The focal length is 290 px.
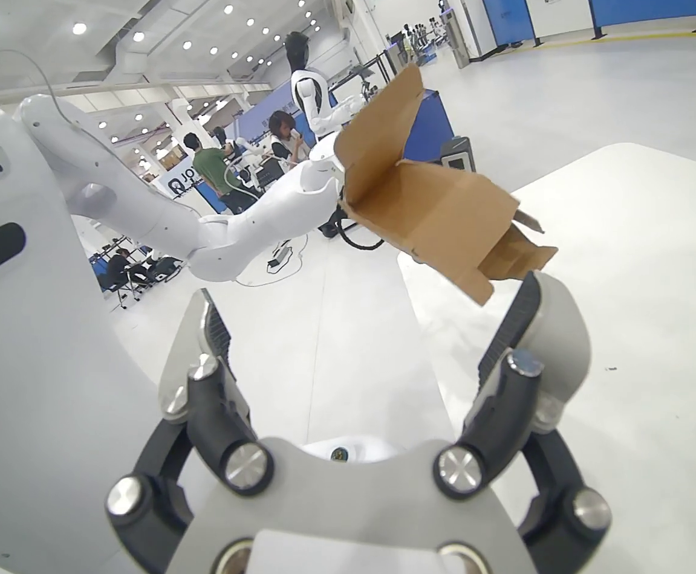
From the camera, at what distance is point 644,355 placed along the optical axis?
33.1cm

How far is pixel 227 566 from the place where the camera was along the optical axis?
0.046m

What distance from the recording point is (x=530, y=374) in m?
0.069

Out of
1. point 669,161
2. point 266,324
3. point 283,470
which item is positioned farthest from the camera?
point 266,324

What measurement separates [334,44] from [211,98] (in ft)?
9.166

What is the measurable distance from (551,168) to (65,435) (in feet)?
7.849

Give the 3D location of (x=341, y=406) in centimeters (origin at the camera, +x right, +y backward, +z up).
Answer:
(-1.5, -137.4, -56.4)

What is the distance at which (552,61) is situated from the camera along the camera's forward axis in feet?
10.499

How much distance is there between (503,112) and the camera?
2823mm

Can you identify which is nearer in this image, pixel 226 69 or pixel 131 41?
pixel 131 41

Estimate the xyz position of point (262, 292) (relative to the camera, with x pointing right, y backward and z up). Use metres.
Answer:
(-0.749, -2.672, -0.059)

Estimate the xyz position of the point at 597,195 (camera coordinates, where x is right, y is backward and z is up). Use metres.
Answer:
(0.495, -0.543, 0.180)

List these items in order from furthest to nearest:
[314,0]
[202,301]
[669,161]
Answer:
1. [314,0]
2. [669,161]
3. [202,301]

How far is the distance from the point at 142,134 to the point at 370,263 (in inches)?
241.46

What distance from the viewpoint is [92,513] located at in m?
0.232

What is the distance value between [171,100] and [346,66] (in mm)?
3621

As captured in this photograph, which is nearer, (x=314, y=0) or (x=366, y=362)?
(x=366, y=362)

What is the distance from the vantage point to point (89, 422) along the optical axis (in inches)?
9.45

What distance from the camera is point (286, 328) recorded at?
2.053m

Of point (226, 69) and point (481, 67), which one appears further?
point (226, 69)

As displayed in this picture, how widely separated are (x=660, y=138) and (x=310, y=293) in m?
2.360

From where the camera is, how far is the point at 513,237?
25.1 centimetres

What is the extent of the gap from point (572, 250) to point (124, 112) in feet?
23.361
